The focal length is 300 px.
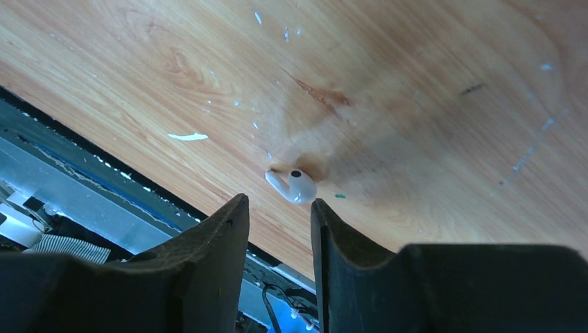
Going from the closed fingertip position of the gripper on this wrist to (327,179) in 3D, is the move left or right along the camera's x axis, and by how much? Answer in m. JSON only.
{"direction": "right", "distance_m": 0.025}

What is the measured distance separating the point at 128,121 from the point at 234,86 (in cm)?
10.4

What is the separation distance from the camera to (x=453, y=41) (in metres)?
0.079

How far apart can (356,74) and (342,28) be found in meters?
0.016

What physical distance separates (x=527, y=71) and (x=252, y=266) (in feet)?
1.090

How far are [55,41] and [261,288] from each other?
0.356m

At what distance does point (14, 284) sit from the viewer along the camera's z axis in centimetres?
3.2

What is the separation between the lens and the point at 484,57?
80mm

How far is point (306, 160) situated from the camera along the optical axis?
14.9 cm

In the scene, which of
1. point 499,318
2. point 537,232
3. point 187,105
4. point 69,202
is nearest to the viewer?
point 499,318

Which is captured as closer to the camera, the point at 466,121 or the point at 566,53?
the point at 566,53

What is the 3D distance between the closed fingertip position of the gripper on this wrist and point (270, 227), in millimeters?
96

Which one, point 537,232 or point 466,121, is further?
point 537,232

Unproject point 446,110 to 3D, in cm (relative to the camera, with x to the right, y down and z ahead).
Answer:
(5.1, -1.8, 9.6)

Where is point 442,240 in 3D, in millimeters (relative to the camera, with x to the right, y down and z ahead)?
(80, 40, 156)

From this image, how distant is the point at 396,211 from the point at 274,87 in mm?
89

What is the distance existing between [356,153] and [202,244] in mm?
75

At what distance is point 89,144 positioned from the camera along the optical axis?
10.58 inches

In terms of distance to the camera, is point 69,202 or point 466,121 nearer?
point 466,121

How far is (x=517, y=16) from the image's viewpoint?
70 mm

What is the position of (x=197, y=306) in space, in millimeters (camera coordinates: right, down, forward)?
(-22, 34, 71)

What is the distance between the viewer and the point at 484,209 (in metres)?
0.125

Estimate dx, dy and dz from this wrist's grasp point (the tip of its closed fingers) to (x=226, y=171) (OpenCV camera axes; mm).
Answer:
(-36, -13, 44)

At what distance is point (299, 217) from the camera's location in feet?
0.668

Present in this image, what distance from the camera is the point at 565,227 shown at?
11.5 cm

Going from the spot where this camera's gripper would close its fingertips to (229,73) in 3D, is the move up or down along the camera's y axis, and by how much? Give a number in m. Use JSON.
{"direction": "up", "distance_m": 0.056}

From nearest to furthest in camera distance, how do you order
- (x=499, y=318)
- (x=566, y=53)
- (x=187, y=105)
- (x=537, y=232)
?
(x=499, y=318), (x=566, y=53), (x=537, y=232), (x=187, y=105)
